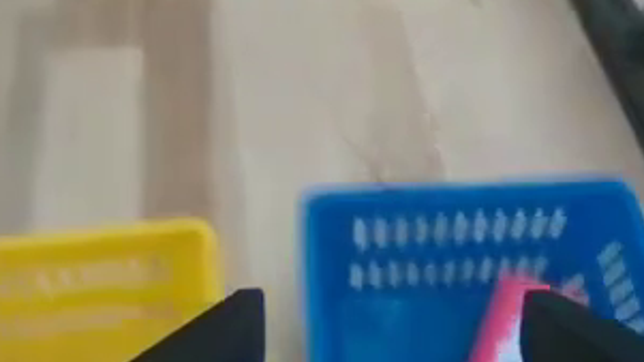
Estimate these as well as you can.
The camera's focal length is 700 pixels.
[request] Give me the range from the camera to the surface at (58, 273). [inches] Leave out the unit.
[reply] 9.1
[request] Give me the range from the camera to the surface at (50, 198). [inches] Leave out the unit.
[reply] 11.4
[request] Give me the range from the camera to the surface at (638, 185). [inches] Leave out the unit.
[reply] 12.0
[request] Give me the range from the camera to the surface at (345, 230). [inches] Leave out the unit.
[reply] 9.2
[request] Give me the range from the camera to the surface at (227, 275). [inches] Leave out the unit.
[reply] 10.8
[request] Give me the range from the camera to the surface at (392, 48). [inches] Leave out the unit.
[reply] 13.7
